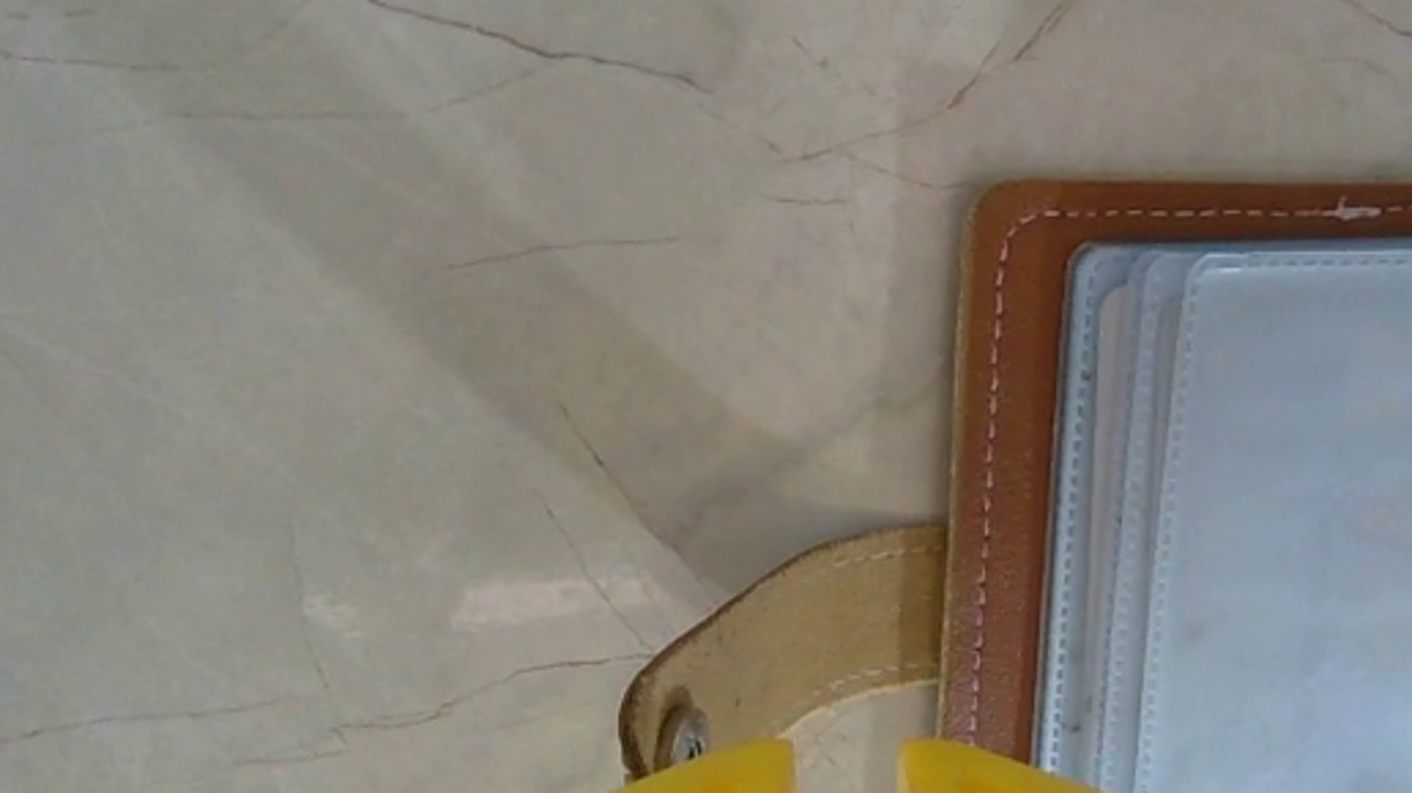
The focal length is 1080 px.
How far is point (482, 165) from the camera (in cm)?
11.0
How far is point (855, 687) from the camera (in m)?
0.134
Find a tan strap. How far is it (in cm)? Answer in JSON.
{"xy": [838, 624], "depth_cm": 13.1}
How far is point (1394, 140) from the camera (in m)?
0.127
